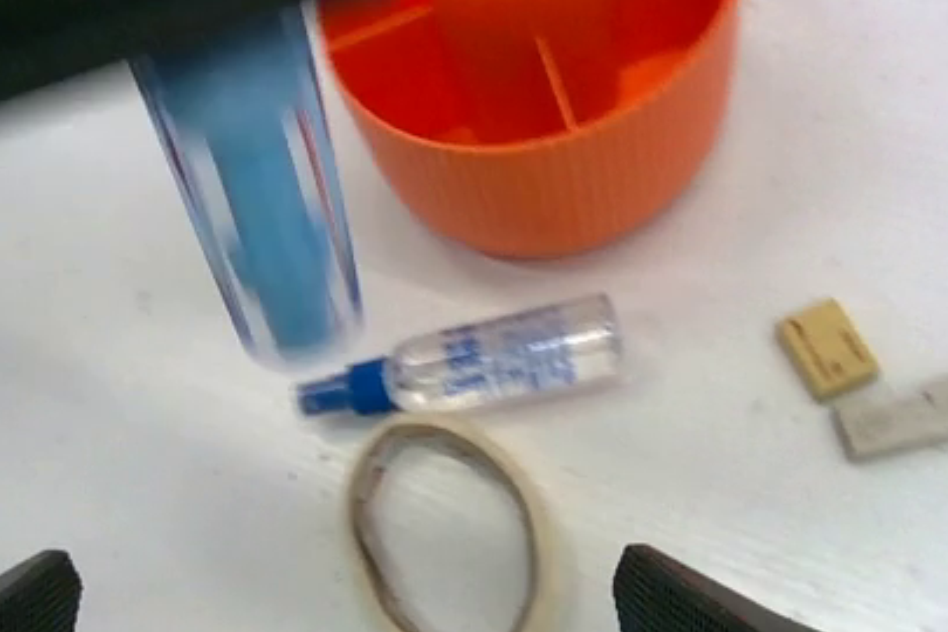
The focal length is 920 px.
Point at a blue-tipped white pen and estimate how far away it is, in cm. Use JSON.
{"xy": [488, 359], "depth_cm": 35.6}
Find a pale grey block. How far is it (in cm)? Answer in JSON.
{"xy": [925, 410], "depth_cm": 31.1}
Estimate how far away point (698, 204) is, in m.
0.37
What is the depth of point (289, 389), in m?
0.41
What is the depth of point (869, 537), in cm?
31.4
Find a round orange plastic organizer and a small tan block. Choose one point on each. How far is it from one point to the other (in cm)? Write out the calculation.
Round orange plastic organizer: at (593, 172), depth ≈ 31.2 cm
Small tan block: at (825, 347), depth ≈ 32.7 cm
Offset in the image plane ≈ 10.5 cm
Depth offset = 32.7 - 31.2 = 1.5 cm
Distance = √(offset in the image plane² + depth offset²) = √(10.5² + 1.5²) = 10.6 cm
